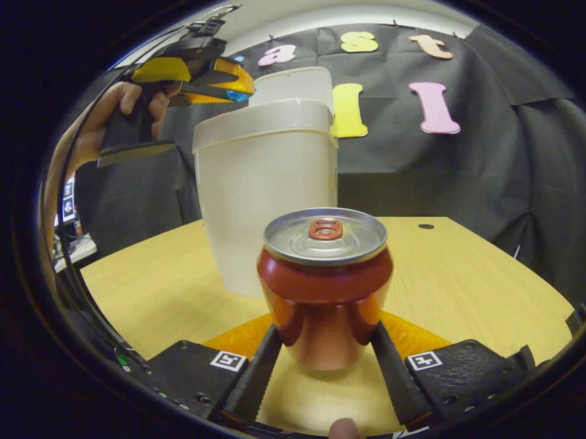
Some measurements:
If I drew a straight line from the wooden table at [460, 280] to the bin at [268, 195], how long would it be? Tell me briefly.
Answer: Around 34.0 centimetres.
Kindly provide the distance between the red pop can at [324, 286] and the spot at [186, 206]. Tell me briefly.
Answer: About 121.8 centimetres, straight-line.
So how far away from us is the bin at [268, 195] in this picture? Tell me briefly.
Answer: Estimated at 22.9 centimetres.
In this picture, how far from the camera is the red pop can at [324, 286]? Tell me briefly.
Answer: Approximately 7.2 centimetres.
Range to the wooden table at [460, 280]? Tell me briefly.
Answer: Somewhere near 21.9 centimetres.
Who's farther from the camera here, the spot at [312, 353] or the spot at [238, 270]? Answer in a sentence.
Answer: I think the spot at [238, 270].
